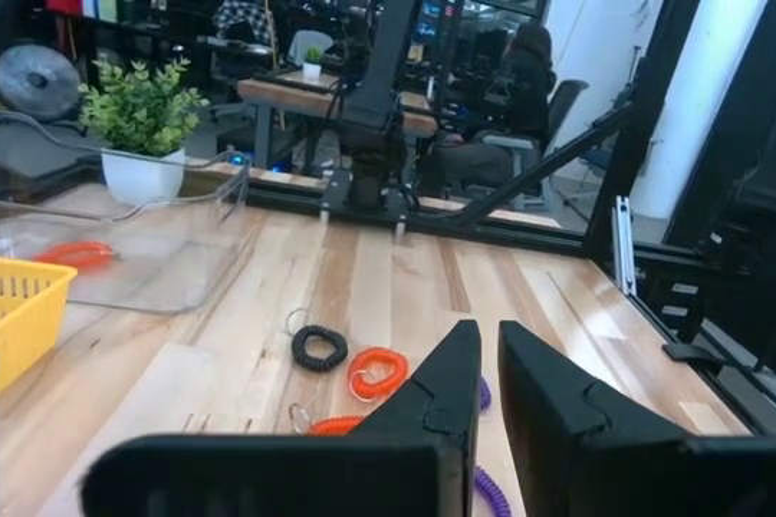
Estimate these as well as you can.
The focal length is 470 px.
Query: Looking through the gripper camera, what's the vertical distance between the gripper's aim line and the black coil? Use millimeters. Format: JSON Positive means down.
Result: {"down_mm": 143}
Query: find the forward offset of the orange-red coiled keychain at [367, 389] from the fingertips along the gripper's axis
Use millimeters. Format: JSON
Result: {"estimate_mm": 201}
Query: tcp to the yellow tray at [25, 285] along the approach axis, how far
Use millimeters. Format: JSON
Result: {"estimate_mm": 192}
